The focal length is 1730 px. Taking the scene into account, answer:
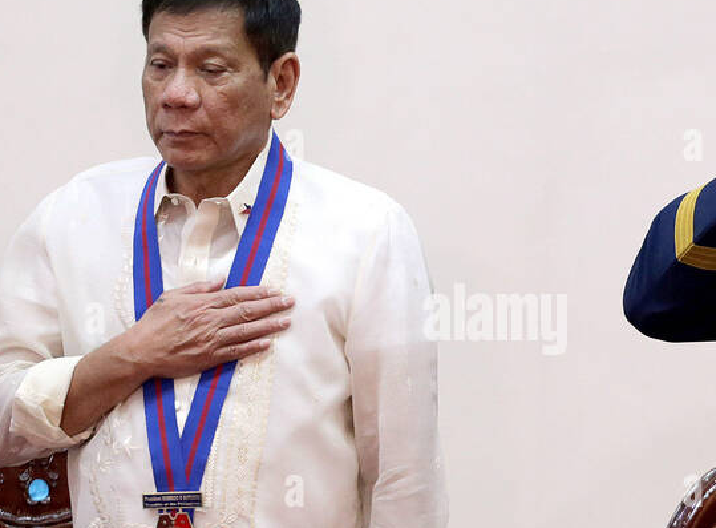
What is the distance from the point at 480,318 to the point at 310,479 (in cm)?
144

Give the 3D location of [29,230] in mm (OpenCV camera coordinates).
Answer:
(-410, -40, 2215)

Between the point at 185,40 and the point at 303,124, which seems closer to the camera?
the point at 185,40

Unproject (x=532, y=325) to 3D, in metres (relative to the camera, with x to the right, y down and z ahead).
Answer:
(0.34, 0.12, 3.41)

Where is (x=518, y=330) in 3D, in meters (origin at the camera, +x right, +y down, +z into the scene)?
(0.32, 0.13, 3.42)

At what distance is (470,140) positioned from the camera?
342 cm

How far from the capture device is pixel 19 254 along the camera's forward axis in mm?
2212

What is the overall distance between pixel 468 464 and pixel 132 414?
4.84 feet

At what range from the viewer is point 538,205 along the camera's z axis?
3406 mm

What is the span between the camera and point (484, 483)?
11.2ft

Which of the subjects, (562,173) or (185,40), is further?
(562,173)

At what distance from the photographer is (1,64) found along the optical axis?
3.45 meters

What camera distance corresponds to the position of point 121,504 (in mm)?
2037

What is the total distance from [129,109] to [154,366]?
1524mm

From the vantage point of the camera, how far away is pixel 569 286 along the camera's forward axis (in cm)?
341

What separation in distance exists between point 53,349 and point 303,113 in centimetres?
137

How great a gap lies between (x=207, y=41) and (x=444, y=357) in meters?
1.50

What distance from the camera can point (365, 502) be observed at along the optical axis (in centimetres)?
212

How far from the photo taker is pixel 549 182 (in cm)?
341

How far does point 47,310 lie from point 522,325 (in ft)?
4.67

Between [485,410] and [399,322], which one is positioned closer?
[399,322]
